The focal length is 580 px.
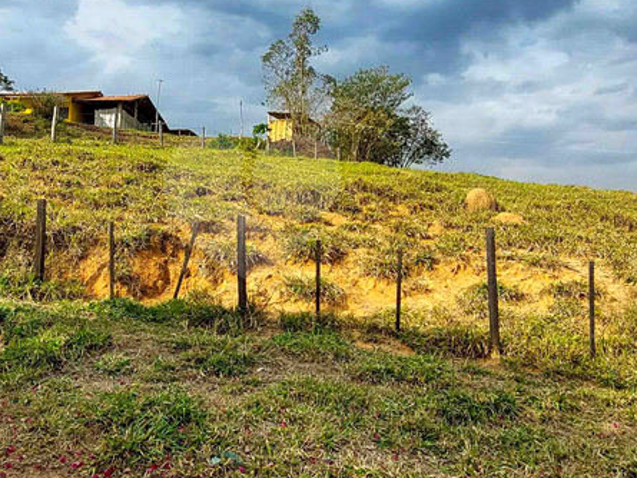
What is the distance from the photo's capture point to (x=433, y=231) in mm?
10049

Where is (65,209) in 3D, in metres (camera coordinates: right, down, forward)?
(-3.84, -0.44, 8.34)

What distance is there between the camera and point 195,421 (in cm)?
351

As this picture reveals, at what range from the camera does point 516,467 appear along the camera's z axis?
337cm

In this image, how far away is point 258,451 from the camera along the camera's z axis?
3246mm

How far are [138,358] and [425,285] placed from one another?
4.20 m

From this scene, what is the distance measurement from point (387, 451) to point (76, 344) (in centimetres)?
288

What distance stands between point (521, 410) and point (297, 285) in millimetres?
3505

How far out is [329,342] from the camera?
5761 mm

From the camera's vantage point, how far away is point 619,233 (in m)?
11.0

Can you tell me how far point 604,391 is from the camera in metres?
4.97

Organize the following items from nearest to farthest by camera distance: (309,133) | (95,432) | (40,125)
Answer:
1. (95,432)
2. (40,125)
3. (309,133)

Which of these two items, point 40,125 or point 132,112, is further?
point 132,112

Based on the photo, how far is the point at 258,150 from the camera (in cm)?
1861

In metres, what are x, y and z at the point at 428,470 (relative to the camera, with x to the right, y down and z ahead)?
(0.56, 1.22, 3.25)

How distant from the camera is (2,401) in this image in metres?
3.66

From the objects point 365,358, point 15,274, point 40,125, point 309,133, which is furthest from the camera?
point 309,133

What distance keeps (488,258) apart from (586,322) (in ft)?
4.84

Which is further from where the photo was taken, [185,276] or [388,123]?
[388,123]

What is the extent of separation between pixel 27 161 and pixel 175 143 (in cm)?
1109

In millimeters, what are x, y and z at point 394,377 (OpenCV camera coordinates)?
(574, 1107, 4886)

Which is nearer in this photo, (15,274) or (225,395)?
(225,395)

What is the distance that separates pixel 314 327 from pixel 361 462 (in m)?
3.12
